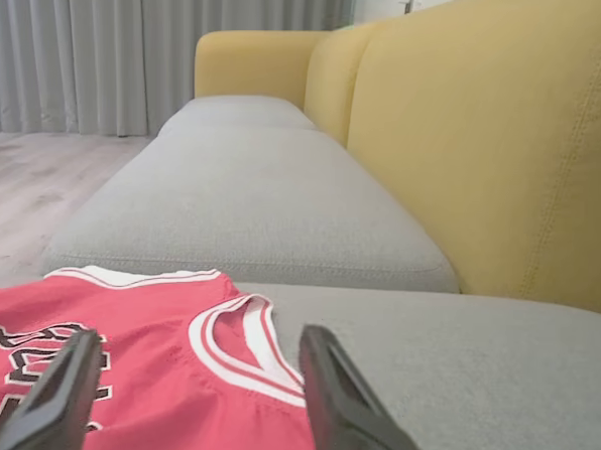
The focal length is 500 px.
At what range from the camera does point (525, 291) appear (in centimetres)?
62.9

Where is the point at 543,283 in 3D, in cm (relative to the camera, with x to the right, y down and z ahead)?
(26.8, 6.9, 61.9)

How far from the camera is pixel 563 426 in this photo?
304mm

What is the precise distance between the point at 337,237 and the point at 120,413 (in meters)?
0.466

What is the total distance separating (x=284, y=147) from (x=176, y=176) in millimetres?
405

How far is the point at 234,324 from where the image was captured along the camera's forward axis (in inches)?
13.98

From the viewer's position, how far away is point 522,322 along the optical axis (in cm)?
44.3

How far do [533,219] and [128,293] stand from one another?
45.7 cm

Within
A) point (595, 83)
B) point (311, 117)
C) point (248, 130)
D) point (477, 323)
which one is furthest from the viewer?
point (311, 117)

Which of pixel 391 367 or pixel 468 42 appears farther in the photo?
pixel 468 42

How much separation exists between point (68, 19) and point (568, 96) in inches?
143.44

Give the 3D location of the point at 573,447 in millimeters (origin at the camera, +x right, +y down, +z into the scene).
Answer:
(147, 121, 285)

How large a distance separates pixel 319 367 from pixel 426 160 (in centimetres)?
85.6

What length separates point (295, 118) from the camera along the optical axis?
74.72 inches

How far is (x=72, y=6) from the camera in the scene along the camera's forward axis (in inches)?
134.02

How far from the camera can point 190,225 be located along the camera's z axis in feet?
2.177

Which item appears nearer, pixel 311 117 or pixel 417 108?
pixel 417 108

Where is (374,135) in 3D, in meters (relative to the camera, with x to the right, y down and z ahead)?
(0.169, -0.209, 1.305)

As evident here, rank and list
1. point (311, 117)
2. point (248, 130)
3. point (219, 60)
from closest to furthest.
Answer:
point (248, 130)
point (311, 117)
point (219, 60)

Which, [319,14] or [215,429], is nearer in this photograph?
[215,429]

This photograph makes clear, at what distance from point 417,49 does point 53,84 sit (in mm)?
3263

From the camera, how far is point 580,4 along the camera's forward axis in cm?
60.6

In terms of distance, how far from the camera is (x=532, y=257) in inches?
24.41
